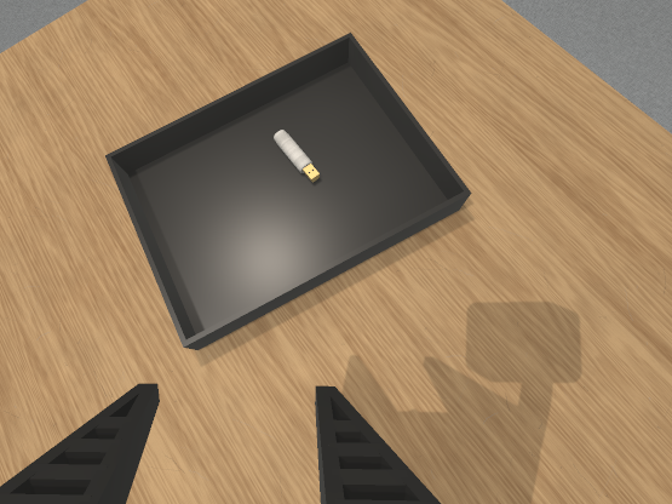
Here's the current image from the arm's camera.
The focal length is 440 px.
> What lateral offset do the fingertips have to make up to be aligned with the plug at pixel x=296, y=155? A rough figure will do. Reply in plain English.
The TCP must translate sideways to align with the plug at pixel x=296, y=155, by 2 centimeters right.
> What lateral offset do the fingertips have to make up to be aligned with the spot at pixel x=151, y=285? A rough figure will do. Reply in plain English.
The TCP must translate sideways to align with the spot at pixel x=151, y=285, by 9 centimeters left.
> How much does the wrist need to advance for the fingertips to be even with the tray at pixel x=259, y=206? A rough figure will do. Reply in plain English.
Counting only the direction the gripper points, the tray at pixel x=259, y=206 is ahead of the jaw tips by 24 centimeters.
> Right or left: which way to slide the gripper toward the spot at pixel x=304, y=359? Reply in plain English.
The spot at pixel x=304, y=359 is positioned to the gripper's right.
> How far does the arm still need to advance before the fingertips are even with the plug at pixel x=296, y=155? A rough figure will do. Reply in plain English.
Counting only the direction the gripper points, the plug at pixel x=296, y=155 is ahead of the jaw tips by 26 centimeters.
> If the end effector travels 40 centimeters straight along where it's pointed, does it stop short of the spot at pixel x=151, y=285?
nope
